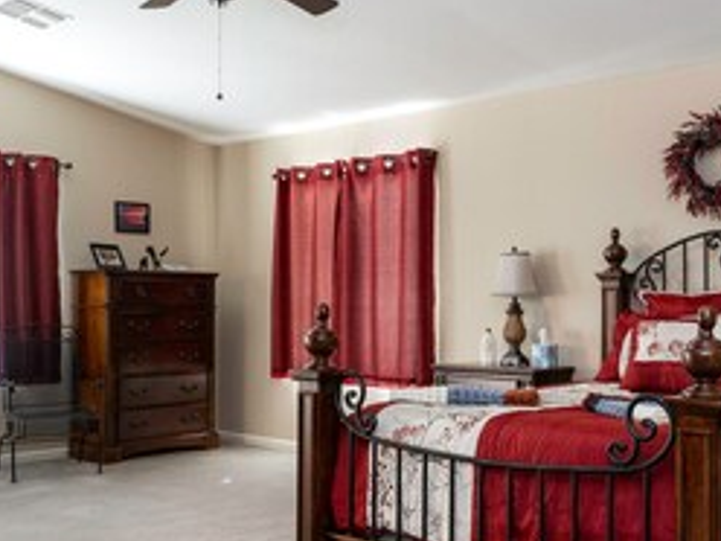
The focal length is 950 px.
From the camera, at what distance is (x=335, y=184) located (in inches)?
264

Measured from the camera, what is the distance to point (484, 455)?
9.54 ft

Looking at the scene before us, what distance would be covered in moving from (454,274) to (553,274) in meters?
0.79

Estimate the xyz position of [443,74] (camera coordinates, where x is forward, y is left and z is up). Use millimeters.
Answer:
(5553, -500, 1130)

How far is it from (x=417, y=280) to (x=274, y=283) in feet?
4.55

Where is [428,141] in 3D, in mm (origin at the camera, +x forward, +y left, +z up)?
(6245, -468, 837)

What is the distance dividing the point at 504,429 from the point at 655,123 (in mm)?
2726

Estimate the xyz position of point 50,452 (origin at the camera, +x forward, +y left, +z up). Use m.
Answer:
(6.99, 2.14, -1.29)

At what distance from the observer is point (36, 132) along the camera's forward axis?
6959mm

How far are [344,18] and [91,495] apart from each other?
2.98m

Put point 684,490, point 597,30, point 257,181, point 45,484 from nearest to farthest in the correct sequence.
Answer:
point 684,490 < point 597,30 < point 45,484 < point 257,181

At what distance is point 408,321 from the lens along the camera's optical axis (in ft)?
20.2

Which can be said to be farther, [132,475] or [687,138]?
[132,475]

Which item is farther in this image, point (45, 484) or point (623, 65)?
point (45, 484)

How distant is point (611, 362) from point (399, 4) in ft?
6.51

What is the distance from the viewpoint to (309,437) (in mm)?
3415

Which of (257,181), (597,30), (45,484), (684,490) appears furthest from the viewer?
(257,181)

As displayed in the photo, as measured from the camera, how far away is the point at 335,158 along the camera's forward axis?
22.5ft

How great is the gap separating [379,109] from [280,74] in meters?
0.82

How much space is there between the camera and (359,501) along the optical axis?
3326 mm

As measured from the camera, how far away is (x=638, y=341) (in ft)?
13.4

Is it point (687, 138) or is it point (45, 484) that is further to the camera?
point (45, 484)

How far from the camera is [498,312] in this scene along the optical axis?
5.81 metres
